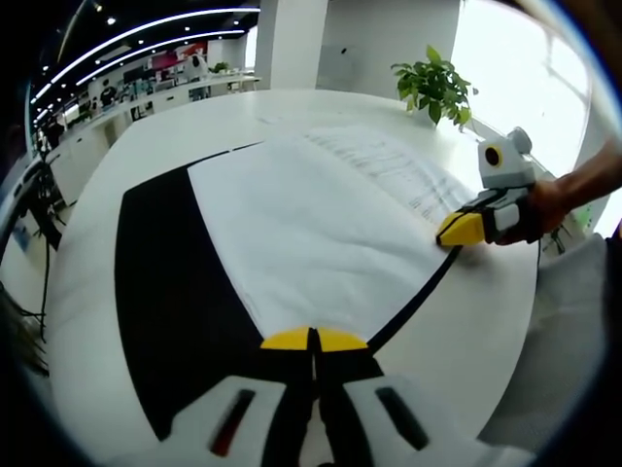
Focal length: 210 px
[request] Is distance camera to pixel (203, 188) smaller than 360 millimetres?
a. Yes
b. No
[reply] a
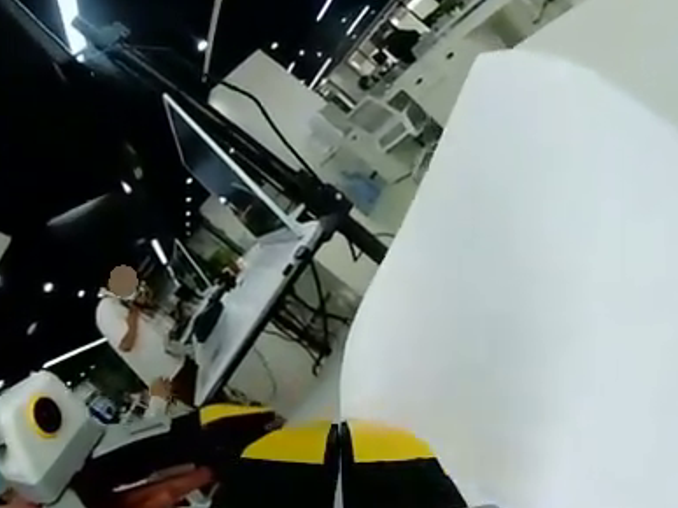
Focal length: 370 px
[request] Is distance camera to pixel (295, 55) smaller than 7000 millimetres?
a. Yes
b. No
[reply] a
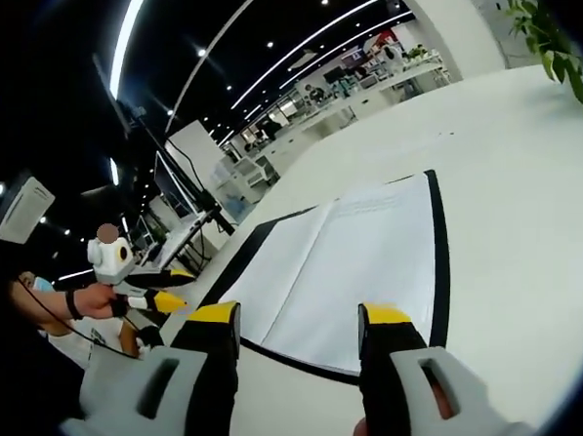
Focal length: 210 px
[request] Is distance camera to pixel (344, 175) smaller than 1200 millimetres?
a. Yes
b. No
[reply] a
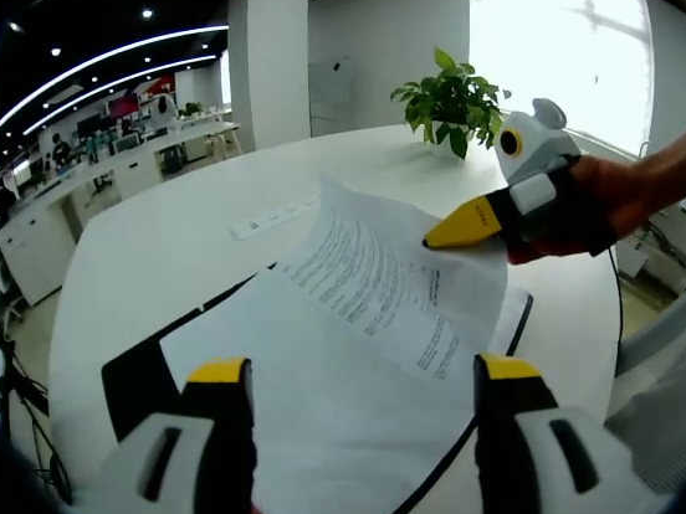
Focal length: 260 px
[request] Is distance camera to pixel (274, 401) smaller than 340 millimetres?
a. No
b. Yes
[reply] b
